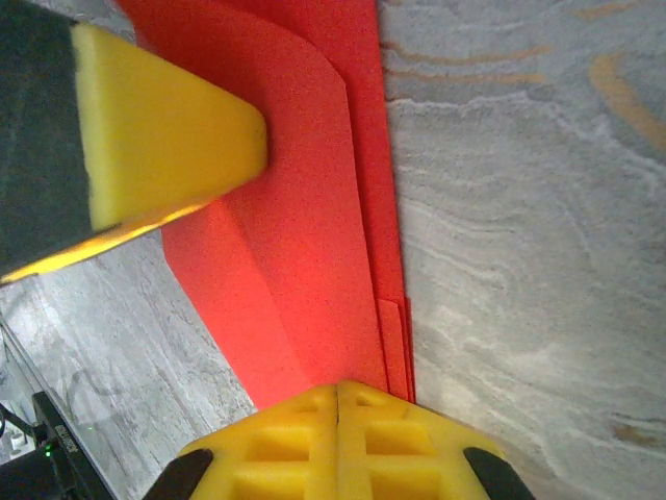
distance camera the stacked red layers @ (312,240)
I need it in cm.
roughly 8.9 centimetres
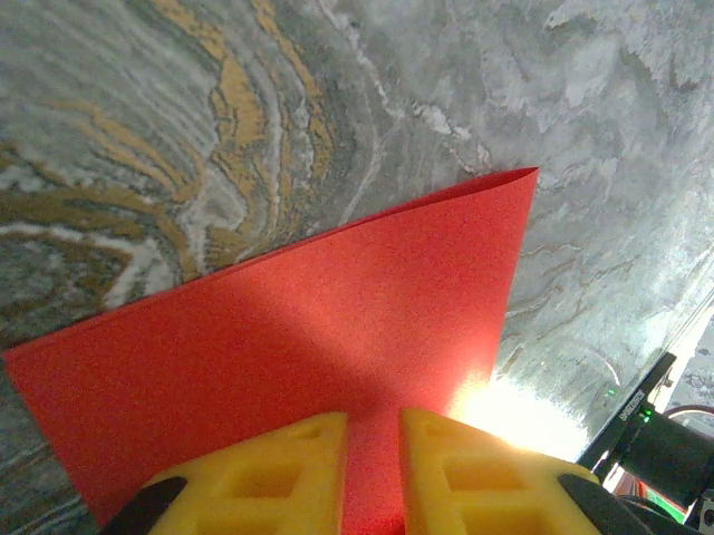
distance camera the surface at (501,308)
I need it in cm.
roughly 11.6 centimetres
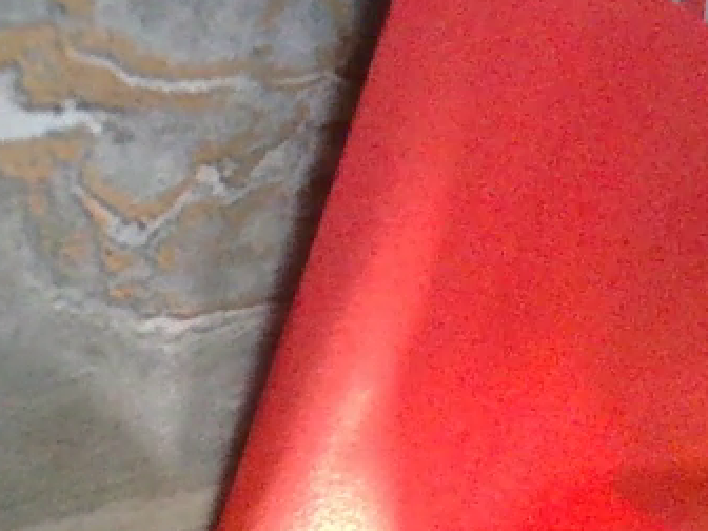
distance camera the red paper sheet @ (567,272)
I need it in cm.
roughly 9.3 centimetres
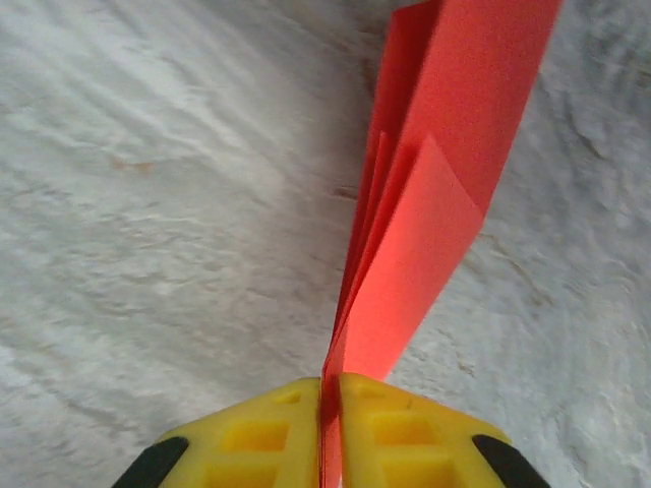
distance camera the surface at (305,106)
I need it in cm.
roughly 14.0 centimetres
